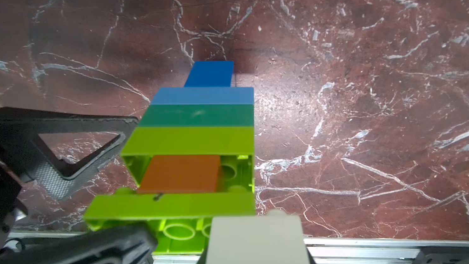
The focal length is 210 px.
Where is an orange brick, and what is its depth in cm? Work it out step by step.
Location: (176, 174)
Edge pixels: (144, 174), (220, 174)
Apparent size = 220 - 144 = 76 px
Actual size: about 3.3 cm
Distance from the camera = focal length * actual size / apparent size = 210 * 3.3 / 76 = 9.1 cm
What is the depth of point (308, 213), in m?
0.28
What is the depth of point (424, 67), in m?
0.18
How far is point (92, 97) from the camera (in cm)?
20.2
